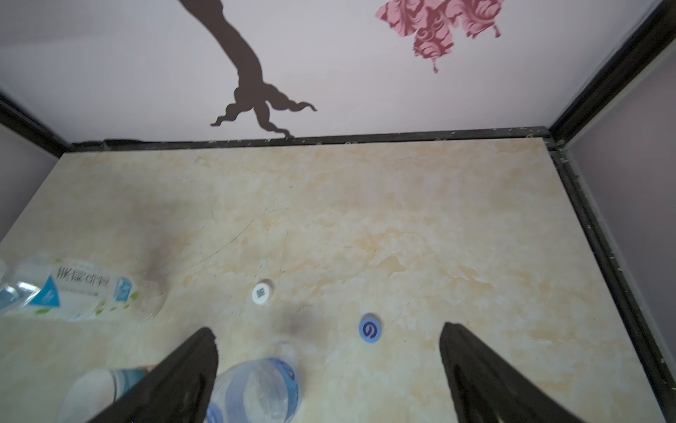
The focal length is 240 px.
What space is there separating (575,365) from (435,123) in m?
0.403

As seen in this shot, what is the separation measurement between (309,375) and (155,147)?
60.1cm

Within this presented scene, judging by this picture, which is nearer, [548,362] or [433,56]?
[548,362]

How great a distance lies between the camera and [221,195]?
1.583 ft

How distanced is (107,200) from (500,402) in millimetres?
700

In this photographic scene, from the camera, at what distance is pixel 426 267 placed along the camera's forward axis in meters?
0.367

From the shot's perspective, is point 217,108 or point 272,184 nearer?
point 272,184

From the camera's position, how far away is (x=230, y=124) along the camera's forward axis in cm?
54.5

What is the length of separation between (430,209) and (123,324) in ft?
1.790

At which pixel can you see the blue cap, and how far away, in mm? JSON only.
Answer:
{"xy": [370, 329], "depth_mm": 335}

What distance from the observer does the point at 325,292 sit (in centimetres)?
37.1

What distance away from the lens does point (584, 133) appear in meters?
0.442

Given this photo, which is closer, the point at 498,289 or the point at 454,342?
the point at 454,342

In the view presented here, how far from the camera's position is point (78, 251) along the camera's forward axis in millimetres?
467

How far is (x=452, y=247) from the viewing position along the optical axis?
1.232 feet

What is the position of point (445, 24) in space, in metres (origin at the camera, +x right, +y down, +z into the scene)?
(0.174, -0.249, 0.353)

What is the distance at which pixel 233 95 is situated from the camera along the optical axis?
487mm

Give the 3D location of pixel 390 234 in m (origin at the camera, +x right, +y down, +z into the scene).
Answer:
(0.103, 0.049, 0.399)
